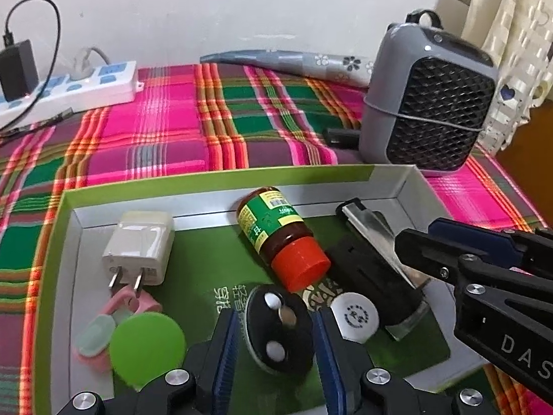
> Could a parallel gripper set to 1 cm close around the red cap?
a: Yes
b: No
b: No
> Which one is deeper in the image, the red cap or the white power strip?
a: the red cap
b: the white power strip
b: the white power strip
